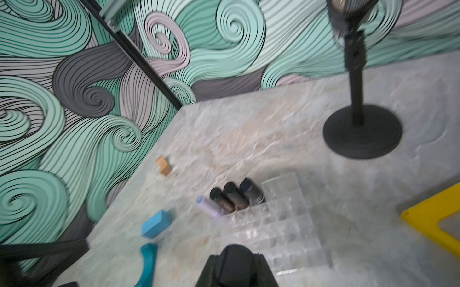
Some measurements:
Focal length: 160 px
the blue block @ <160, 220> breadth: 4 cm
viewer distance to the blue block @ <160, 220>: 34 cm
